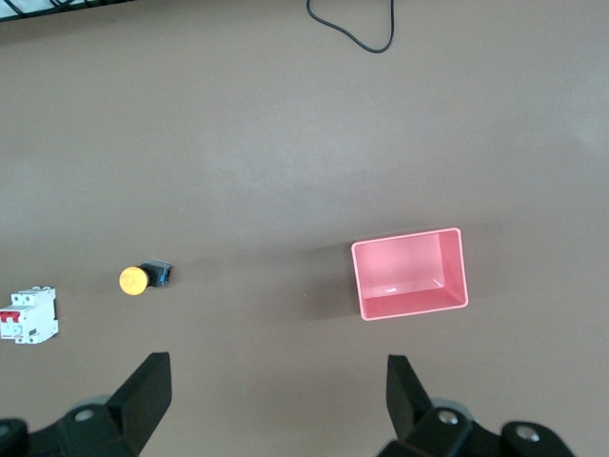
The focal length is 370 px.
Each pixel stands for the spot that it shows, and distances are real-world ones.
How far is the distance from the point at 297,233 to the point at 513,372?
39.9cm

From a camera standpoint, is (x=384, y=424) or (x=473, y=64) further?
(x=384, y=424)

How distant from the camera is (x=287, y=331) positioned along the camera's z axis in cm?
57.7

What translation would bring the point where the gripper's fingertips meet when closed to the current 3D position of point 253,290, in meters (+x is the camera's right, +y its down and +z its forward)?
(-0.072, 0.035, 0.408)

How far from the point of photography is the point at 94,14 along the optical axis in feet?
1.77

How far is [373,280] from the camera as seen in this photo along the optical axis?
0.56 m

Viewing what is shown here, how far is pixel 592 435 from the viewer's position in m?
0.57

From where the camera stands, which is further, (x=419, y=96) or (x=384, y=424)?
(x=384, y=424)

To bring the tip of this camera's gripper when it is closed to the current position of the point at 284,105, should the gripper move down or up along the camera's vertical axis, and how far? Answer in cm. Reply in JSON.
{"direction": "up", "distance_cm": 24.3}

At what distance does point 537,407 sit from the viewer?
571 millimetres

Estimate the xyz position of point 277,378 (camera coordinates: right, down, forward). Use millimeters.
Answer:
(-47, 237, 586)

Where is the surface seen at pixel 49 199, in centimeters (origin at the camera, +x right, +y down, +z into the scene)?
(-40.4, -4.8, 57.1)

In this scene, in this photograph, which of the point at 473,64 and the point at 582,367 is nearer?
the point at 473,64

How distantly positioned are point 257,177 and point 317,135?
0.356ft

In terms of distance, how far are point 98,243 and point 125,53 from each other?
291 millimetres

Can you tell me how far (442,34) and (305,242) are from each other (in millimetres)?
356

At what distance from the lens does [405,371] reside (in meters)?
0.13

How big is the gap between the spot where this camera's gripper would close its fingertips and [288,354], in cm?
43.9

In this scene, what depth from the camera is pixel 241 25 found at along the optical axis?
531mm

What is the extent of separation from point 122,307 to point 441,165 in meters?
0.54

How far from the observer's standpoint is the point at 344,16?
1.716 ft

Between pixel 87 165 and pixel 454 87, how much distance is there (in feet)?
1.84

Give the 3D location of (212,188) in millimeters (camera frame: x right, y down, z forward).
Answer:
(-143, -64, 558)

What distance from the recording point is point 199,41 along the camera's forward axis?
536mm

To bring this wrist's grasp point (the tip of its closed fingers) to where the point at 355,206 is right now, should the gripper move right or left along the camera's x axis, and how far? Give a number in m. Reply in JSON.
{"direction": "right", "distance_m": 0.083}
